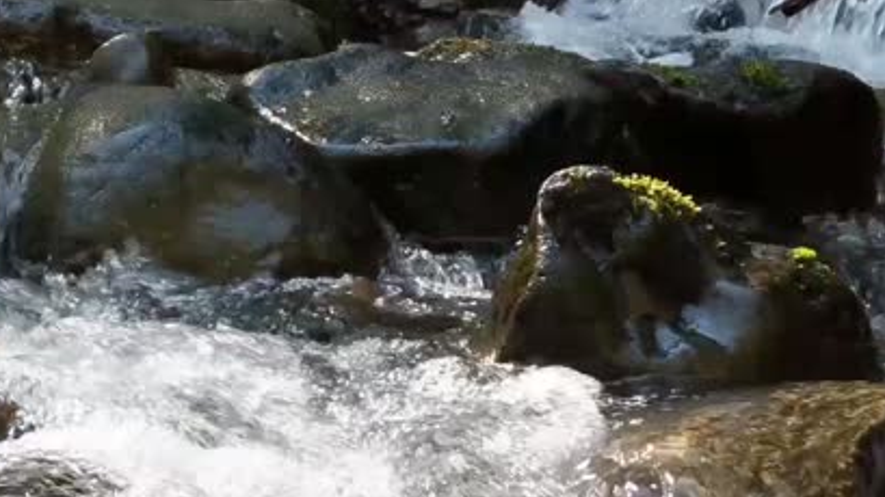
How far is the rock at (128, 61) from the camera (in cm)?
701.2
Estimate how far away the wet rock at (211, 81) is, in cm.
752.7
